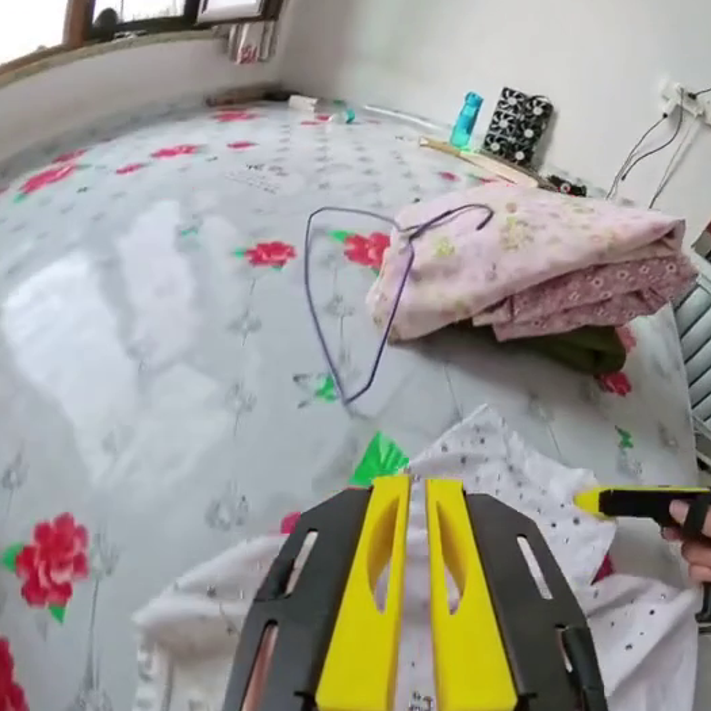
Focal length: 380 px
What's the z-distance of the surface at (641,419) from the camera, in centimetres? About 47.6 centimetres.
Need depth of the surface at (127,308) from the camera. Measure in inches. About 19.8 inches.
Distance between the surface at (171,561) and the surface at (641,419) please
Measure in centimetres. About 63.5 centimetres.
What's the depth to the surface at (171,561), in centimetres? About 26.5 centimetres.
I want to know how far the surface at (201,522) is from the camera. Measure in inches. About 11.6 inches.
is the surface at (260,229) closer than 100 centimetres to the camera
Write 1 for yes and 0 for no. 1
